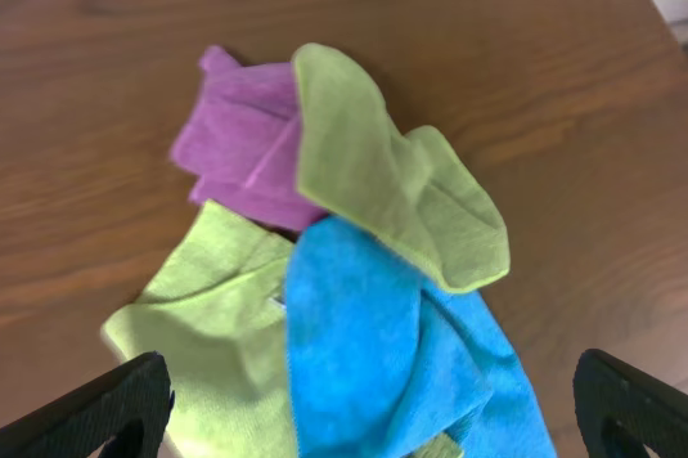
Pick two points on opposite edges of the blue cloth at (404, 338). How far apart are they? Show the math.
Real span ≈ 16.4 cm
Endpoints: (288, 340), (506, 338)
Span in the image = sqrt((506 - 288)^2 + (340 - 338)^2) = 218 px
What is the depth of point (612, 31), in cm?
43.1
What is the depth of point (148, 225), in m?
0.33
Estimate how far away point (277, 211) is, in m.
0.32
